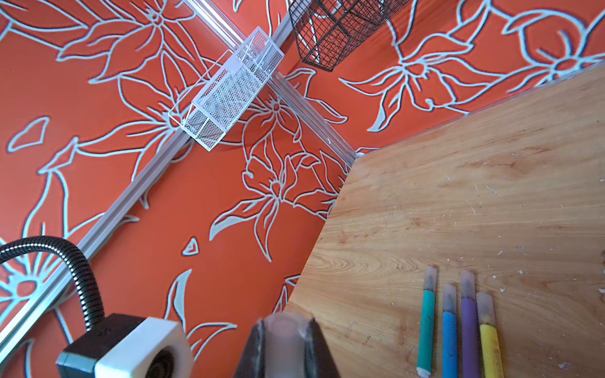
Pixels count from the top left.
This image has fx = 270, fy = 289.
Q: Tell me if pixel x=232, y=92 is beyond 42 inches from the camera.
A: no
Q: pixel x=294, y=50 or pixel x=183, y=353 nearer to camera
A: pixel x=183, y=353
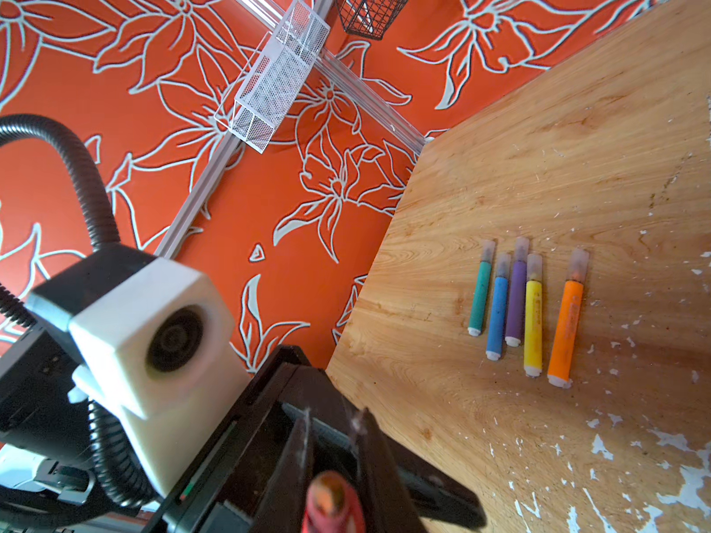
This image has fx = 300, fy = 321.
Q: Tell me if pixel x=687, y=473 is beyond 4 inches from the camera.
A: yes
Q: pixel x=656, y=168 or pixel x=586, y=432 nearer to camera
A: pixel x=586, y=432
